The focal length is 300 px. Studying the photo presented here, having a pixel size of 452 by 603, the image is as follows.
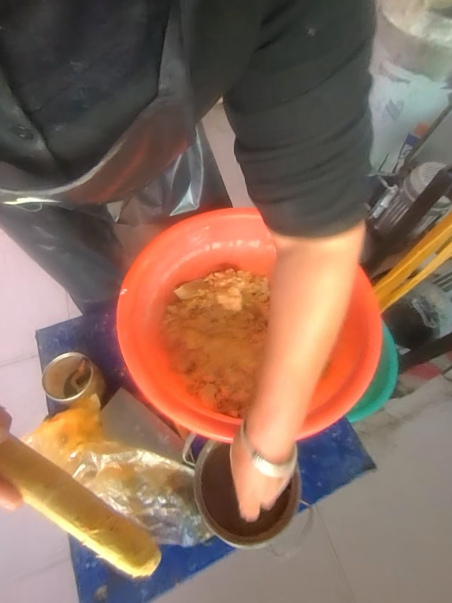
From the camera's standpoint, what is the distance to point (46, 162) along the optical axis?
226mm

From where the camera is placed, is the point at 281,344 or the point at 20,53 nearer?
the point at 20,53

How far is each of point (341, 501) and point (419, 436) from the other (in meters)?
0.349

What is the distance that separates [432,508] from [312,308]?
3.415ft

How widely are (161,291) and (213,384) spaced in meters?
0.217

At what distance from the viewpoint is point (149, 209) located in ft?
1.992

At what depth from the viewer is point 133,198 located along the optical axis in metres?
0.582

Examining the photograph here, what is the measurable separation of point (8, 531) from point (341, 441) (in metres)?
1.080

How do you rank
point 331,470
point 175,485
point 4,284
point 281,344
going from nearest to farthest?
point 281,344 → point 175,485 → point 331,470 → point 4,284

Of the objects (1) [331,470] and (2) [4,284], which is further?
(2) [4,284]

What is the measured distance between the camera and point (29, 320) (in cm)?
117.0

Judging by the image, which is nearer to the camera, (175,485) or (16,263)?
(175,485)

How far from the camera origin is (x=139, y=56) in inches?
6.92

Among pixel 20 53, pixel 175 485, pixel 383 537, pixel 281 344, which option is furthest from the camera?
pixel 383 537

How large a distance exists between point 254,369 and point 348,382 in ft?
0.511

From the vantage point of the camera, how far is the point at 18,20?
5.59 inches

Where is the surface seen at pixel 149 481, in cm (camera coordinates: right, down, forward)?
(-12.6, 29.3, 48.8)

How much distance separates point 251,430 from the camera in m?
0.323

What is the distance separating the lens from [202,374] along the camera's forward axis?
1.723ft

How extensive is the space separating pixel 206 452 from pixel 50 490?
278 millimetres

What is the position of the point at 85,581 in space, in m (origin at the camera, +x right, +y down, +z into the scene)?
(-0.213, 0.422, 0.452)

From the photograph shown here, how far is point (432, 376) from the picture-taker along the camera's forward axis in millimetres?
1105

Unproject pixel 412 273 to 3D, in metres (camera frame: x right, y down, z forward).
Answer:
(0.395, -0.059, 0.634)
